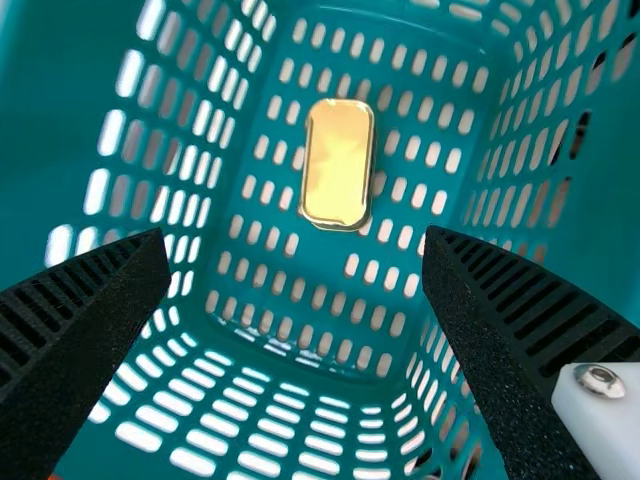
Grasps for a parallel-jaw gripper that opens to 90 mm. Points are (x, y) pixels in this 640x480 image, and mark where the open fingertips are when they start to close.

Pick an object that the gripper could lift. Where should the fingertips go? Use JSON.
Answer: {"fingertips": [[295, 165], [383, 171]]}

